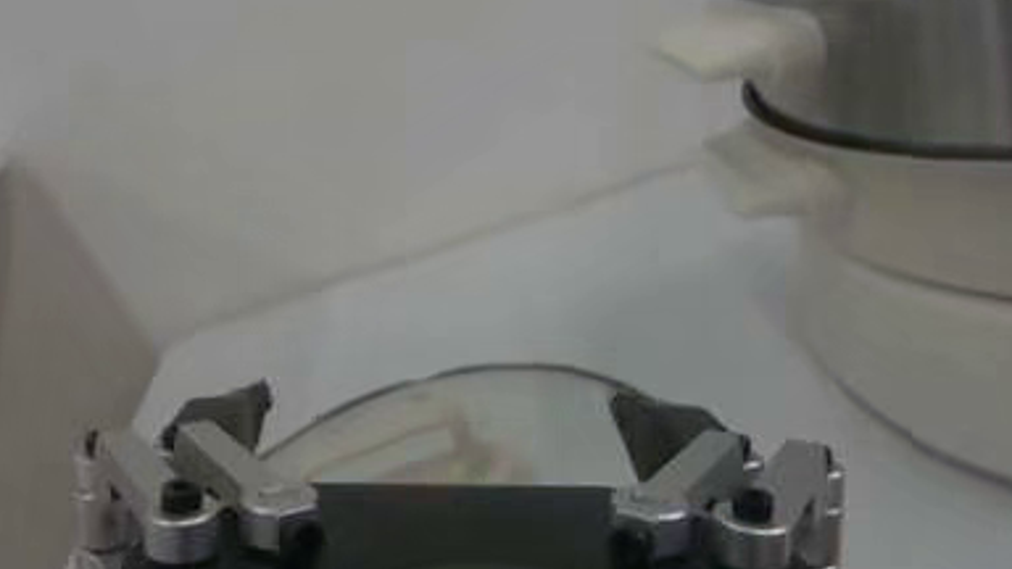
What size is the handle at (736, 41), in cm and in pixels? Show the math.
Real span ≈ 6.4 cm
Opposite edges: (660, 38), (823, 45)
Span in pixels = √((823 − 660)² + (45 − 38)²) = 163 px
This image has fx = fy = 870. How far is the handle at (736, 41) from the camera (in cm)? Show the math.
Distance from the camera = focal length × real span / span in pixels = 870 × 6.4 / 163 = 34.2 cm
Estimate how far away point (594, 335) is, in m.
0.528
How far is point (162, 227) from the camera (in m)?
0.717
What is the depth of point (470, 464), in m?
0.394
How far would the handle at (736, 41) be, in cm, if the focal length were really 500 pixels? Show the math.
Distance from the camera = focal length × real span / span in pixels = 500 × 6.4 / 163 = 19.6 cm
